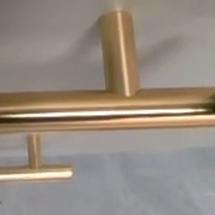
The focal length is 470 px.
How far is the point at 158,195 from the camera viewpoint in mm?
511

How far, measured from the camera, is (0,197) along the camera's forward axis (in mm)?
471

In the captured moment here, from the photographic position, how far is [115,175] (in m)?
0.502

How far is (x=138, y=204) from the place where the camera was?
504mm

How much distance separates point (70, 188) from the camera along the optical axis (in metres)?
0.488
